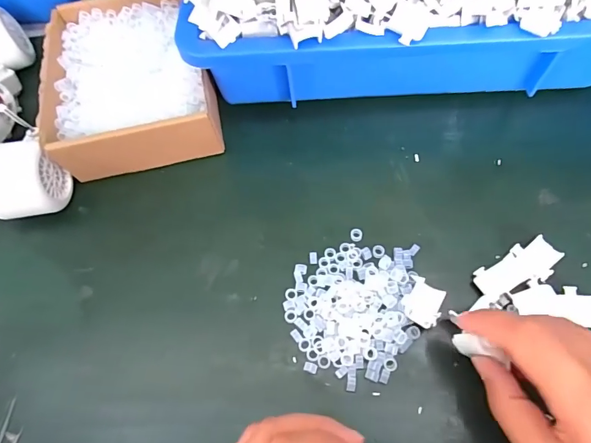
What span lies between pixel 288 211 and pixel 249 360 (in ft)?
0.381

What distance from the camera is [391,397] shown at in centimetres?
26.6

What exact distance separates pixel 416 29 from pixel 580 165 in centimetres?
18.1

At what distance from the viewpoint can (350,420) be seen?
0.263 metres

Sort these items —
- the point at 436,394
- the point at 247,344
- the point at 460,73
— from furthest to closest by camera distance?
1. the point at 460,73
2. the point at 247,344
3. the point at 436,394

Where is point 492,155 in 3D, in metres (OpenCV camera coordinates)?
(0.169, -0.056, 0.337)

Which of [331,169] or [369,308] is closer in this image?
[369,308]

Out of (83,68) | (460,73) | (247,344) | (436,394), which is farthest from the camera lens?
(83,68)

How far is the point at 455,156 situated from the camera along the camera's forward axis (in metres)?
0.338

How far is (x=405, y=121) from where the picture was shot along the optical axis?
360 millimetres

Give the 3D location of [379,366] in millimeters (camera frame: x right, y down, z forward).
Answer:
(56, 96, 270)

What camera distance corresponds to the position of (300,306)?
293 mm

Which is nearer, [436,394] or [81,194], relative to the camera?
[436,394]

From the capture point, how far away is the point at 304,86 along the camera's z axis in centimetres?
33.5

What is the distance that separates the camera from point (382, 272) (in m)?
0.292

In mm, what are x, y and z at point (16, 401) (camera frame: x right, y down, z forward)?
(-189, 122, 288)

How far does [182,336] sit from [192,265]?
0.054m

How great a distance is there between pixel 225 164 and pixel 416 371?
8.85 inches

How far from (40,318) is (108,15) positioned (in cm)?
27.8

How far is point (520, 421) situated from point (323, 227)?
0.177 m

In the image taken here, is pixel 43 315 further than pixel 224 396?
Yes

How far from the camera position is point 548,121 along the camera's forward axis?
0.348 m

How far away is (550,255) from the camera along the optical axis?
28.5cm
